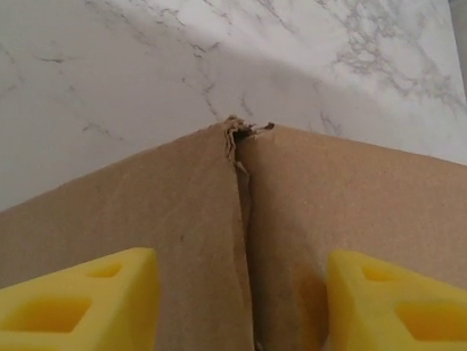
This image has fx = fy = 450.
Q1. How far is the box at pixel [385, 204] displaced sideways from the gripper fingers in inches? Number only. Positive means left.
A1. -1.6

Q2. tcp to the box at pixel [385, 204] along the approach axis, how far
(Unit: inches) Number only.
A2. 1.3

